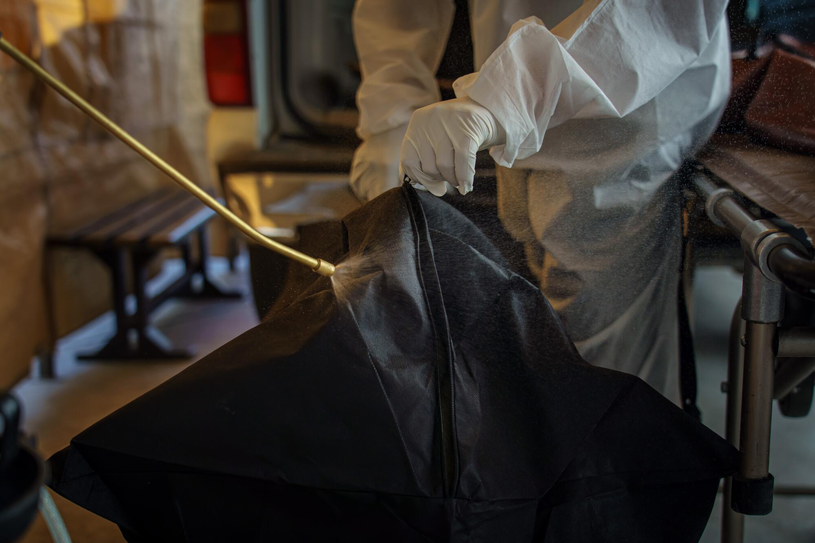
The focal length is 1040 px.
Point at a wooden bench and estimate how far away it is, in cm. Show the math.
Location: (137, 253)
Endpoints: (133, 358), (159, 190)
Apparent size = sqrt((159 - 133)^2 + (358 - 190)^2) = 170 px
True size ≈ 42.8 cm
Depth = focal length * true size / apparent size = 1040 * 42.8 / 170 = 261.8 cm
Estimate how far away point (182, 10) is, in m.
3.206
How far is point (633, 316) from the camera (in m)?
1.614
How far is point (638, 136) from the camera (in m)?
1.557
